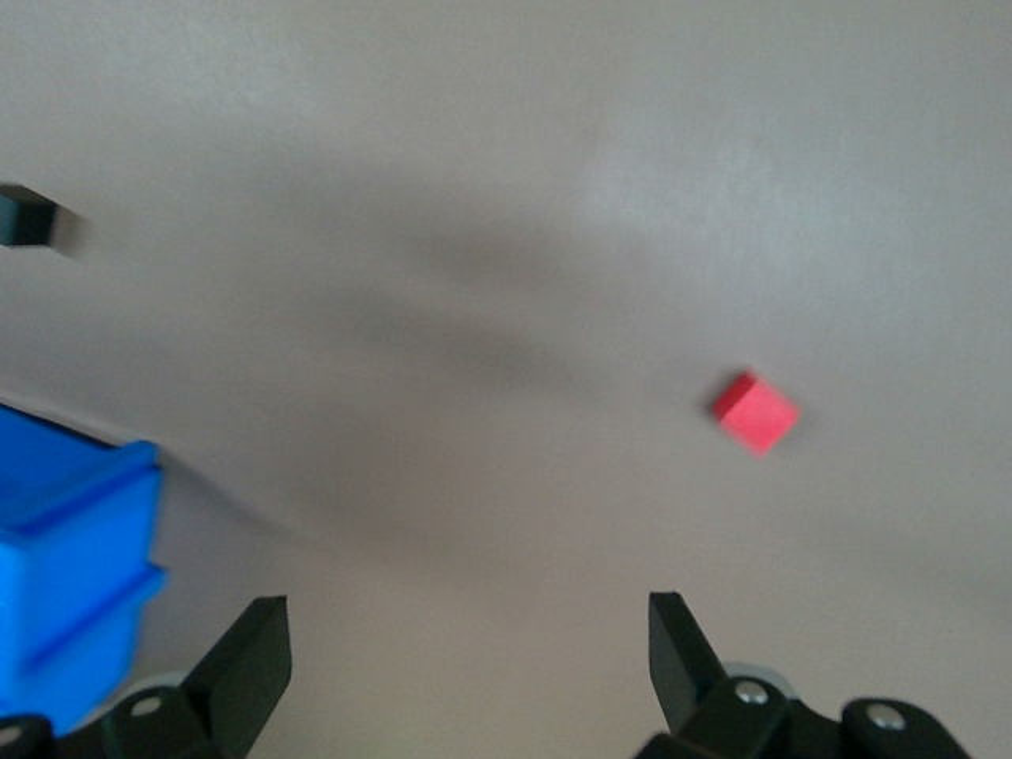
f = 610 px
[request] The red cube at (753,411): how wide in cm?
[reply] Around 4.5 cm across.
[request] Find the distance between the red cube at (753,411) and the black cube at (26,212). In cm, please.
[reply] Close to 52.5 cm.
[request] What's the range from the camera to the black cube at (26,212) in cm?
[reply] It's 43.9 cm away.
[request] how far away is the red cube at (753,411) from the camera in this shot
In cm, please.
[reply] Around 38.2 cm.
